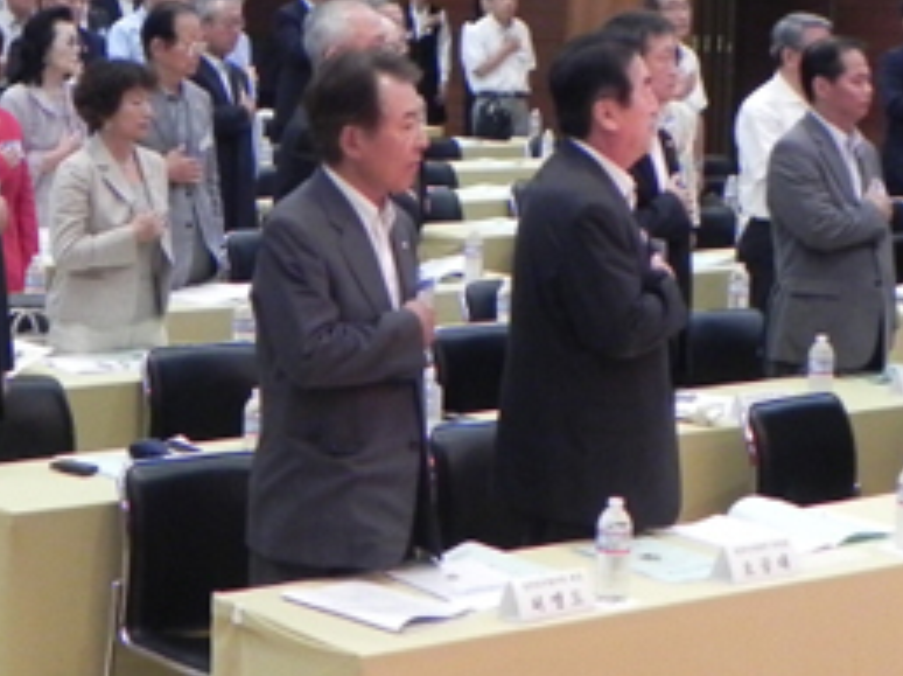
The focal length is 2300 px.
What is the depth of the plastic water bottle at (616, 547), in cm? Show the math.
Opposite edges: (614, 495), (614, 599)
Physical size ≈ 17.3 cm
Size in the image = 599 − 495 = 104 px
Distance = focal length × physical size ÷ size in the image = 2300 × 17.3 ÷ 104 = 382.6 cm
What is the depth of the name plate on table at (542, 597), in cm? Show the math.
Opposite edges: (500, 605), (592, 590)
Physical size ≈ 15.0 cm
Size in the image = √((592 − 500)² + (605 − 590)²) = 93 px
Distance = focal length × physical size ÷ size in the image = 2300 × 15.0 ÷ 93 = 371.0 cm
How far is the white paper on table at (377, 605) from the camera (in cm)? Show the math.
Opposite edges: (285, 595), (469, 612)
Physical size ≈ 30.0 cm
Size in the image = √((469 − 285)² + (612 − 595)²) = 185 px
Distance = focal length × physical size ÷ size in the image = 2300 × 30.0 ÷ 185 = 373.0 cm
